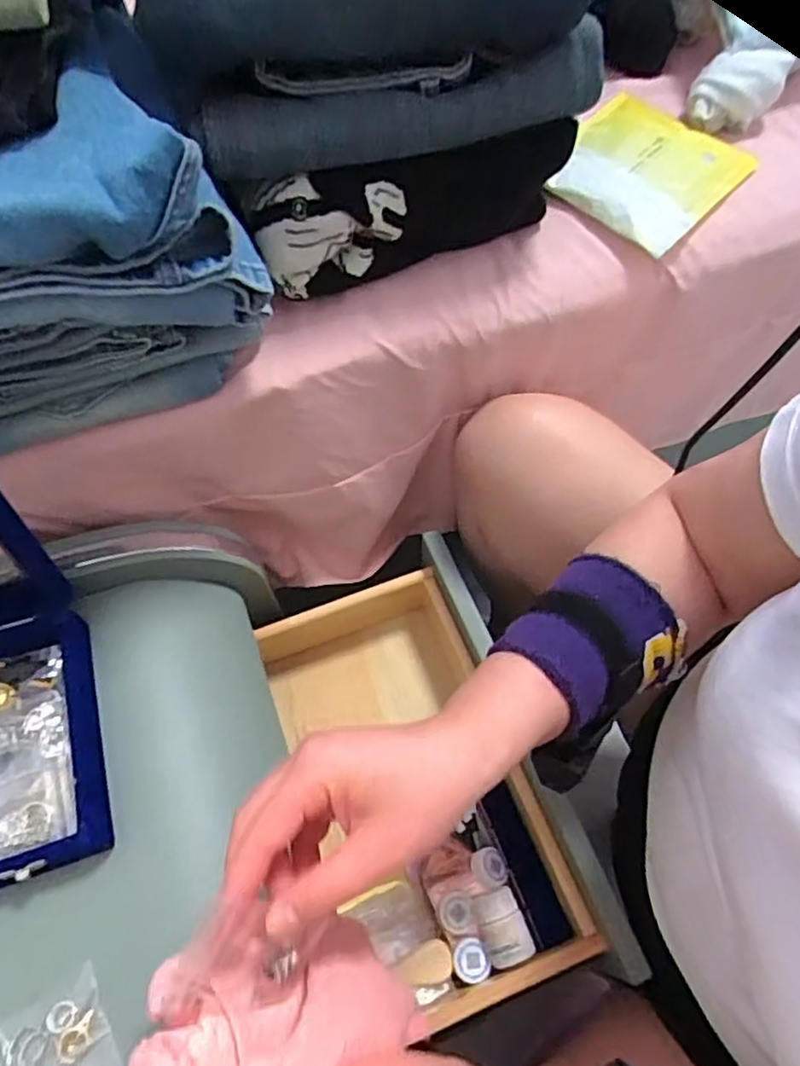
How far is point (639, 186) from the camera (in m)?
0.523
